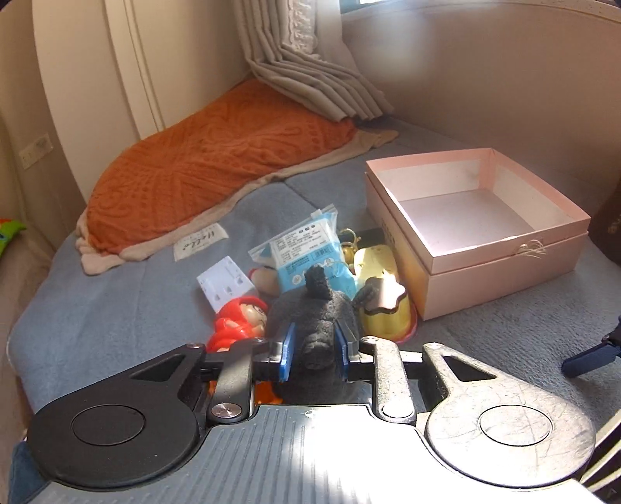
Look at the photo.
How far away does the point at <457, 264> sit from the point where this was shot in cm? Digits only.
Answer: 18.9
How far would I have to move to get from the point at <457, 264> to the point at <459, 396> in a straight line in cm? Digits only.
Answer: 14.6
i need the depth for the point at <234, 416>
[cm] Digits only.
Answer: 5.9
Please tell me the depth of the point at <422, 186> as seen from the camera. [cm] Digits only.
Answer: 35.9
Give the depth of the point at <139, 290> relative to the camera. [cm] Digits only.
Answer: 34.5
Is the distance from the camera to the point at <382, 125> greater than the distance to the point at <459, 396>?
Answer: Yes
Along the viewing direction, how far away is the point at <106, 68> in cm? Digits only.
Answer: 49.5
